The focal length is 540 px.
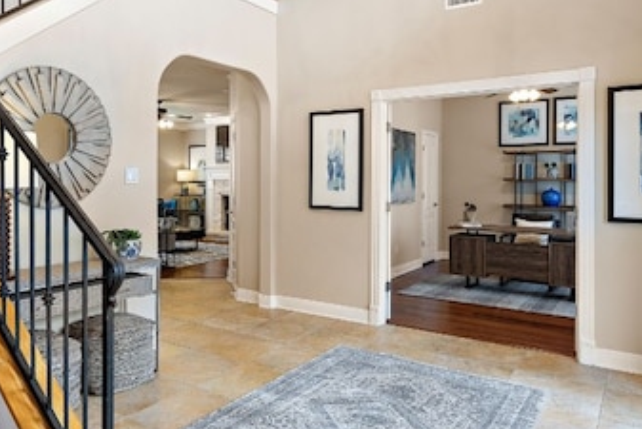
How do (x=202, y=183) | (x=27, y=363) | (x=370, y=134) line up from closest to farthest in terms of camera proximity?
(x=27, y=363), (x=370, y=134), (x=202, y=183)

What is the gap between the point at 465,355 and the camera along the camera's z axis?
454cm

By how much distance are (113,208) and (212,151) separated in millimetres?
9294

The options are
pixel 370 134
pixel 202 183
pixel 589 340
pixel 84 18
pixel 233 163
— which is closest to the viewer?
pixel 84 18

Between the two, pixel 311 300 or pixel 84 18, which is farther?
pixel 311 300

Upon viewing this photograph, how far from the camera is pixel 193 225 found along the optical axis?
42.2 feet

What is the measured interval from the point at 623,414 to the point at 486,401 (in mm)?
801

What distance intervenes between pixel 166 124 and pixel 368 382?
952 centimetres

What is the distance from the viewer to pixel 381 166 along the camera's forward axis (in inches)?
212

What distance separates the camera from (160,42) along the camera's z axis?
174 inches

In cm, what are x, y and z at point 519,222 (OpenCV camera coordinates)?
(300, 9, 868)

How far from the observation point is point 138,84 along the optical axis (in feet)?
13.8

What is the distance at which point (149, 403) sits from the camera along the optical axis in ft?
11.0

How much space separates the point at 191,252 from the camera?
10.2 meters

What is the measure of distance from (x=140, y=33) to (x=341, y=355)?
10.2ft

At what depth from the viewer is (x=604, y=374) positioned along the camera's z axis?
4272mm

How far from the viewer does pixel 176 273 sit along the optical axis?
800 cm

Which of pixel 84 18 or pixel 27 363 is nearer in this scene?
pixel 27 363

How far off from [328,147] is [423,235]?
409 centimetres

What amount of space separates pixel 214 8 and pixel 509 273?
4.69 m

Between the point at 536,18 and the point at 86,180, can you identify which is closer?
the point at 86,180

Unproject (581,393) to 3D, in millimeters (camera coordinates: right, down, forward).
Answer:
(1724, 1193, 3871)

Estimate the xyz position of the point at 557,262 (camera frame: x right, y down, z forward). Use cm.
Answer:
(270, 54, 660)
